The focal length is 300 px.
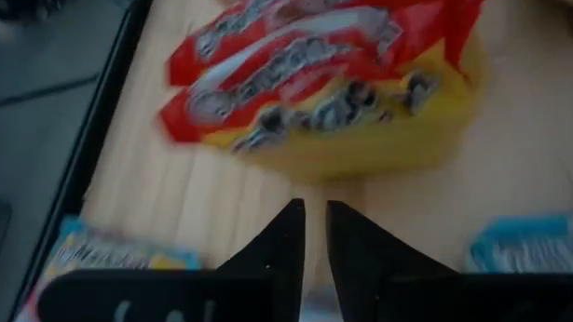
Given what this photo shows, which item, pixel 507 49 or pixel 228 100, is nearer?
pixel 228 100

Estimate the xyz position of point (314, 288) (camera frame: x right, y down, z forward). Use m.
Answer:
(0.016, 0.071, 0.166)

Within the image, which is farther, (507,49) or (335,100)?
(507,49)

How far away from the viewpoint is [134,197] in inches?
10.32

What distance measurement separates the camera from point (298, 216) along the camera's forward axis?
0.09 metres

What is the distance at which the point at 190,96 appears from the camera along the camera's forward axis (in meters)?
0.11

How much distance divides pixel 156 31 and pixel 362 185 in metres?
0.31

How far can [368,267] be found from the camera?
0.214 ft

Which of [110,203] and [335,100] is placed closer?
[335,100]

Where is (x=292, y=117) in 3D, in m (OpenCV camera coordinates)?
(0.002, -0.014, 0.100)

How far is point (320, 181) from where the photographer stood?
18.7cm

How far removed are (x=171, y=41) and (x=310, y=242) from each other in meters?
0.27

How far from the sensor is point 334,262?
0.306 ft

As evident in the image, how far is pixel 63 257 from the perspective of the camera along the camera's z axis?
22.3 centimetres

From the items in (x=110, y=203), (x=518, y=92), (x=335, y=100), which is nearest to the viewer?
(x=335, y=100)

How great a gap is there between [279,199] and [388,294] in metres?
0.14

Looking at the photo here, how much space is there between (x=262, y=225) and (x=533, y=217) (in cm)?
14.5

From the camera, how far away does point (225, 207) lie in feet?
0.71

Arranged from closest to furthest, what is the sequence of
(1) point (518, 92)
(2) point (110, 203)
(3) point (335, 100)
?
(3) point (335, 100)
(1) point (518, 92)
(2) point (110, 203)

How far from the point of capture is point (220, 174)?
230mm

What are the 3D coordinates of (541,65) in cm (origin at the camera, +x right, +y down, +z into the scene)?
(13.9, -5.2, 16.1)

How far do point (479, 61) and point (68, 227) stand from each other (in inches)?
12.61

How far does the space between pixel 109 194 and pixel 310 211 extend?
20.0cm
